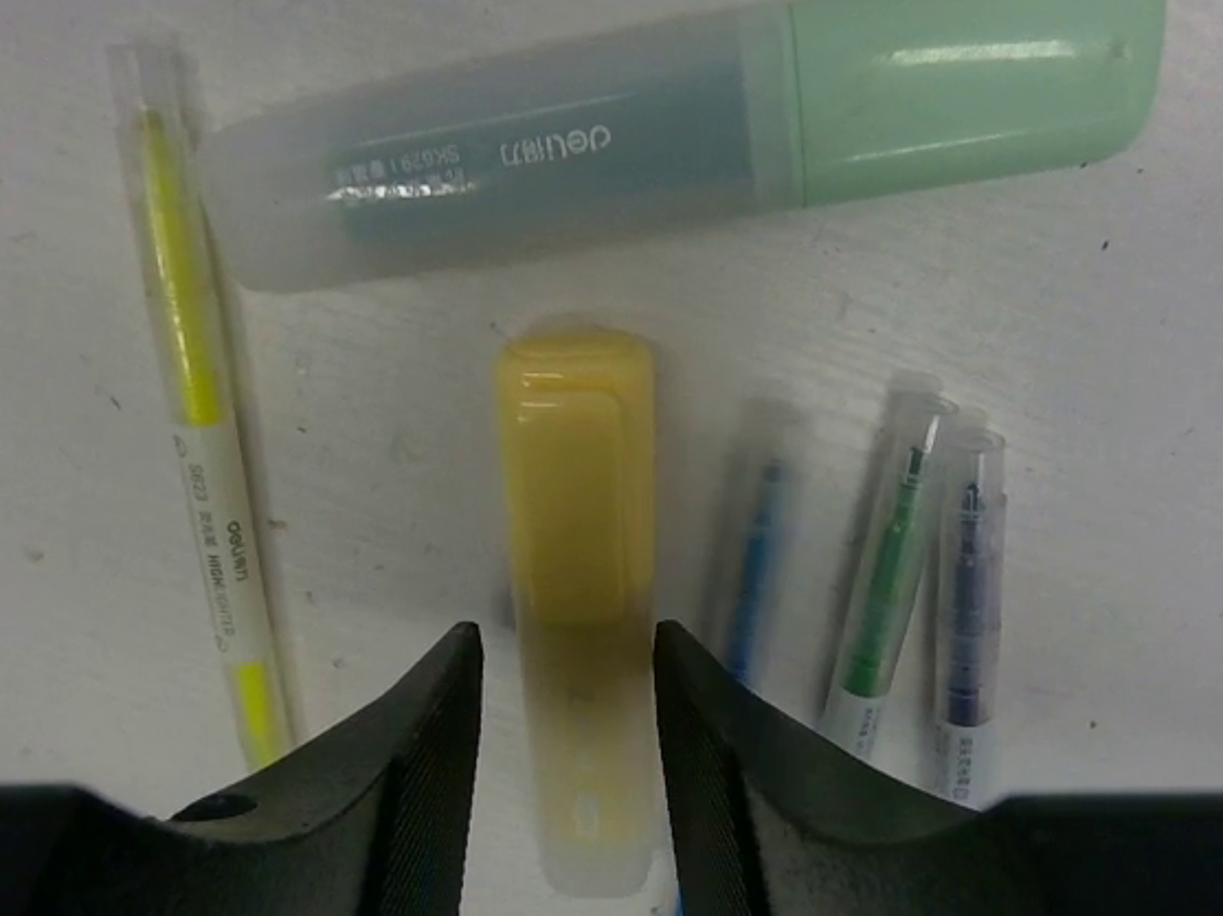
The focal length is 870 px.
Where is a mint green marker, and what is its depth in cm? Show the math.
Pixel: (692, 117)
Opposite edges: (209, 202), (1162, 42)
Apparent size = √((1162 - 209)² + (202 - 42)²) = 966 px
Real size ≈ 12.2 cm
Depth = focal length · real size / apparent size = 870 · 12.2 / 966 = 11.0 cm
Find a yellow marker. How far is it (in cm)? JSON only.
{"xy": [574, 591], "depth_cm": 13.4}
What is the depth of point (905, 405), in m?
0.131
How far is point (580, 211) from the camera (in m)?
0.112
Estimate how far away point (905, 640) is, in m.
0.152
